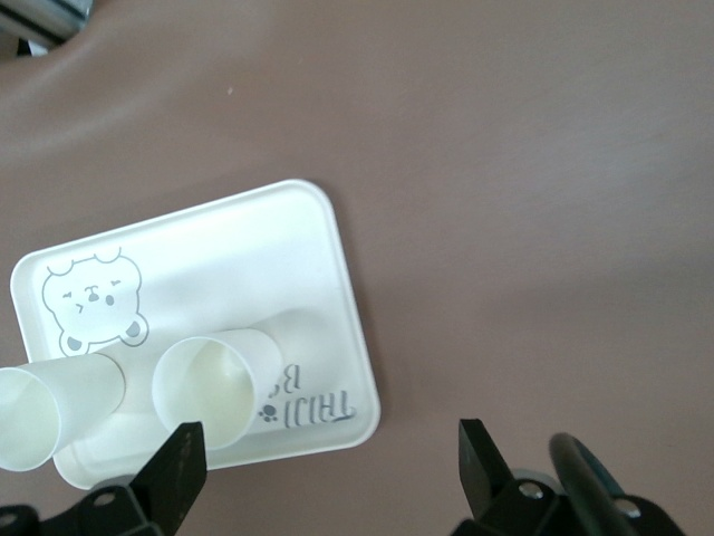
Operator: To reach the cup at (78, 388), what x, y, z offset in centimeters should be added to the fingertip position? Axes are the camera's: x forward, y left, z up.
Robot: (16.3, 20.4, -3.1)
